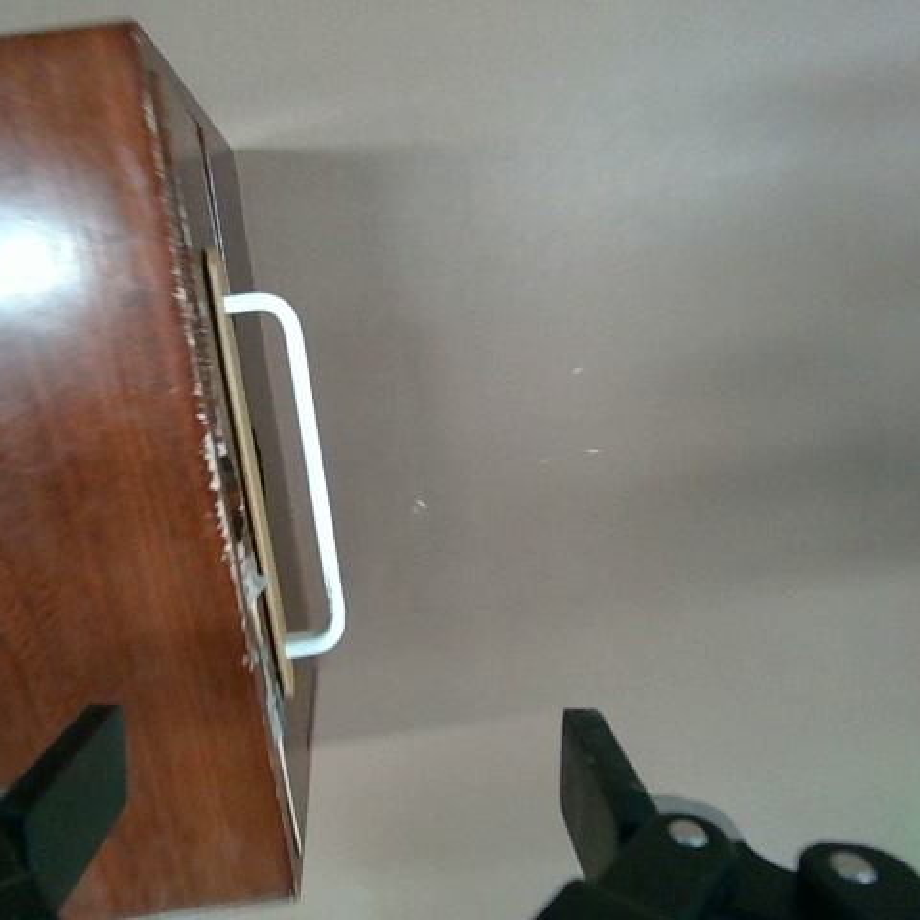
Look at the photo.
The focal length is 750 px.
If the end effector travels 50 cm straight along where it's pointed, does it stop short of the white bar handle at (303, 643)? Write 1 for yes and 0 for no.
0
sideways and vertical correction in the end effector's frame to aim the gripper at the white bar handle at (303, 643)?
left 3.2 cm, down 4.0 cm
